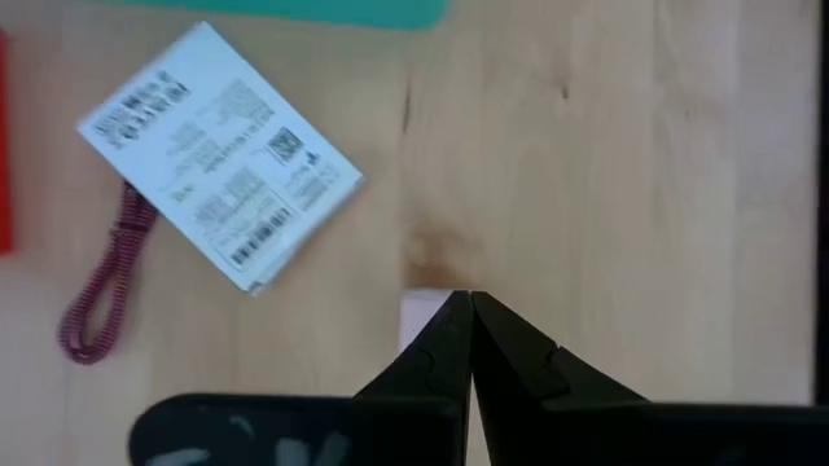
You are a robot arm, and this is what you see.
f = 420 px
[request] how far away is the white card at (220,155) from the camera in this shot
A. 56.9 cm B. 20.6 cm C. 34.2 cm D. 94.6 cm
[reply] B
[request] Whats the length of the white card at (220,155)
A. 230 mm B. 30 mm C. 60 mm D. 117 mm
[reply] D
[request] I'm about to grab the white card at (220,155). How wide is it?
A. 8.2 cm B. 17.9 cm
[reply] A
